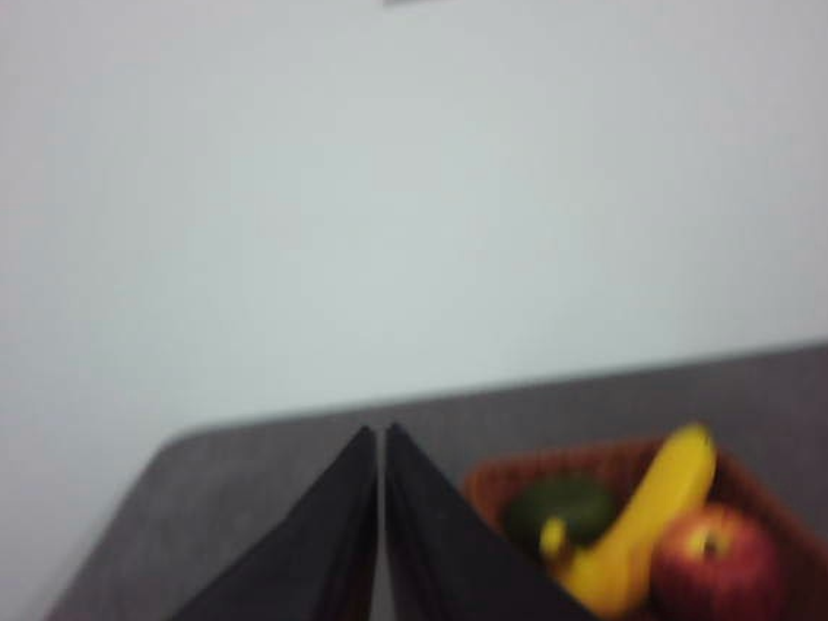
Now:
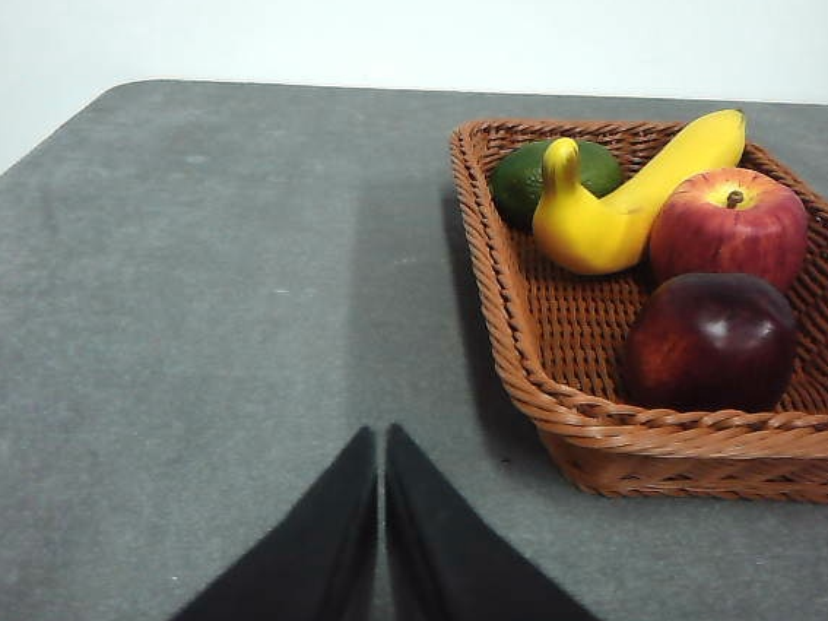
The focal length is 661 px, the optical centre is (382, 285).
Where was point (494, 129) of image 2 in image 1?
[499, 473]
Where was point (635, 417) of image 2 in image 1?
out of view
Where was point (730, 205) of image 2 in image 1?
[708, 557]
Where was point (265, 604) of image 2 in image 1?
on the gripper
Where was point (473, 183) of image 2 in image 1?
hidden
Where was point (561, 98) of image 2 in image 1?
[555, 387]
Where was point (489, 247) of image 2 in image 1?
out of view
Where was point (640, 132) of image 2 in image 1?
[625, 455]
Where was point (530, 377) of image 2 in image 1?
out of view
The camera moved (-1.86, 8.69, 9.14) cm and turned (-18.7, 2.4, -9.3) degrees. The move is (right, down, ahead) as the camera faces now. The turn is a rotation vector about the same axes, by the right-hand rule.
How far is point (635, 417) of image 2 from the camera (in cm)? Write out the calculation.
Match in image 1: out of view, so can't triangulate
Depth ≈ 21.0 cm
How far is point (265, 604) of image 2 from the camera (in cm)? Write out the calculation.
Match in image 1: it moves with the camera, so can't triangulate
Depth ≈ 7.1 cm
